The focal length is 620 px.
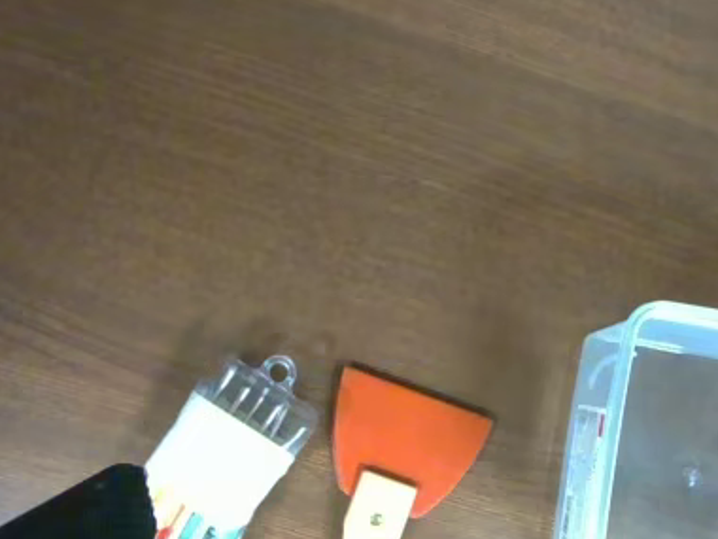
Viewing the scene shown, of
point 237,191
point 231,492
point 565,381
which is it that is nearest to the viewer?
point 231,492

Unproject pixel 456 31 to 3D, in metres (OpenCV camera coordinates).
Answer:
(0.068, -0.164, 0.420)

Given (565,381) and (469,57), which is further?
(469,57)

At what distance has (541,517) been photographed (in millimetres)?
367

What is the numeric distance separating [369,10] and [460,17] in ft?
0.205

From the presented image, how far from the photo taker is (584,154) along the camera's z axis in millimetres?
403

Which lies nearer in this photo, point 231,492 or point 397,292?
point 231,492

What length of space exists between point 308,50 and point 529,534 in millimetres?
344

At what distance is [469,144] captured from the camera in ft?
1.332

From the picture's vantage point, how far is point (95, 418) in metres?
0.384

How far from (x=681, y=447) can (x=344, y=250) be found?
0.252 m

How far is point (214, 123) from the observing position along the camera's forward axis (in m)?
0.413

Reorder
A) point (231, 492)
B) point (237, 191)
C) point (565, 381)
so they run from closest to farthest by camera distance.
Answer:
point (231, 492), point (565, 381), point (237, 191)

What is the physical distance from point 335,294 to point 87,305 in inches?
5.82

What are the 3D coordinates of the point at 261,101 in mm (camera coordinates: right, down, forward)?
(-62, -110, 415)

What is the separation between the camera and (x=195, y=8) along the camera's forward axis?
0.427 metres

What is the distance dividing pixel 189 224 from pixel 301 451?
15.6 centimetres

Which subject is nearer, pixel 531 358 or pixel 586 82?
pixel 531 358

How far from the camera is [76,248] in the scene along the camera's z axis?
40.2 centimetres

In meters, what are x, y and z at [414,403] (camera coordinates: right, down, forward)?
(0.035, 0.082, 0.373)

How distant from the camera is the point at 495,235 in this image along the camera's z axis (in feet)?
1.298

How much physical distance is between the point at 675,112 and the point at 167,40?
0.349m

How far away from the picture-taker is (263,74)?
16.44 inches
